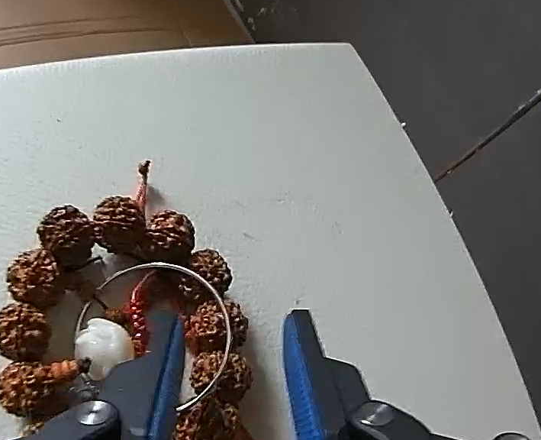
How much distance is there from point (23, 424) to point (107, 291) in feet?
0.172

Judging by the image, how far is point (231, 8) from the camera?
0.920m

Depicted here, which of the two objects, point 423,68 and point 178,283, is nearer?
point 178,283

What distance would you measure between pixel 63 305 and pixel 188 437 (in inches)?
2.26

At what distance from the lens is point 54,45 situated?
2.298 feet

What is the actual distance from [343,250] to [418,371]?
62 millimetres

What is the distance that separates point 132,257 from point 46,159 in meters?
0.050

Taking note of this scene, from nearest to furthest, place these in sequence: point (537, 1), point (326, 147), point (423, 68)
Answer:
1. point (326, 147)
2. point (537, 1)
3. point (423, 68)

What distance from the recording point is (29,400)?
0.109 meters

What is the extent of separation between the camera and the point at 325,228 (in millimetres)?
197

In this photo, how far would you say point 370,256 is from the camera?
20.1cm

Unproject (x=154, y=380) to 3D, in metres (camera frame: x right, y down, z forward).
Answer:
(-0.023, 0.032, 0.088)

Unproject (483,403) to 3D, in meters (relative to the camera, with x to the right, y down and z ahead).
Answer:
(0.101, 0.086, 0.193)

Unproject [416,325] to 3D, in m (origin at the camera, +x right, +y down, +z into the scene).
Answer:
(0.064, 0.046, 0.195)

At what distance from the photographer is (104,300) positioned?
145 millimetres

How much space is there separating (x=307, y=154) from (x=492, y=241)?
18.33 inches

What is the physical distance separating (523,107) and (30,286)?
0.555 m

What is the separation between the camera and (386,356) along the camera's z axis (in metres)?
0.183

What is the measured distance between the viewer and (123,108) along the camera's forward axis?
7.10 inches

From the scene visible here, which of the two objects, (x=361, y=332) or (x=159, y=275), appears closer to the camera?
(x=159, y=275)

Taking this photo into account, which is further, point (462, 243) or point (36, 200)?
point (462, 243)

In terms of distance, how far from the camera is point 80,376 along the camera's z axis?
125 millimetres

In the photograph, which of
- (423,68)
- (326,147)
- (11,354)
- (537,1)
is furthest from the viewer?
(423,68)
